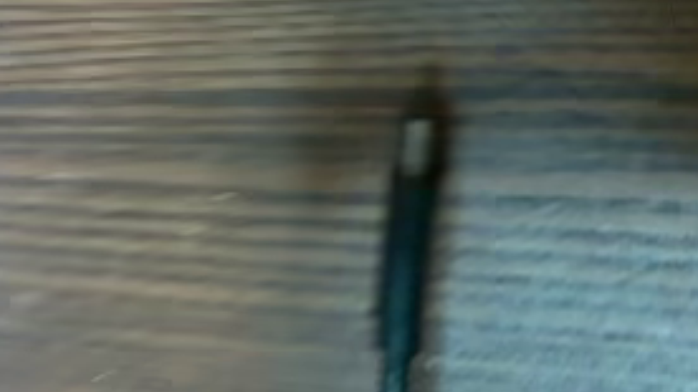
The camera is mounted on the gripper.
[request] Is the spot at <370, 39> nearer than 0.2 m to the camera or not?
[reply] Yes
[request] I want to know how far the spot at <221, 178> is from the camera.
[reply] Approximately 12.8 cm
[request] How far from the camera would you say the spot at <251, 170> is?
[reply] Approximately 12.6 cm
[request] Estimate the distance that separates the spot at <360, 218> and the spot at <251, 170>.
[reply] Approximately 1.8 cm
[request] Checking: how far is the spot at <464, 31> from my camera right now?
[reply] Approximately 10.6 cm
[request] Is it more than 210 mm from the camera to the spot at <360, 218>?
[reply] No
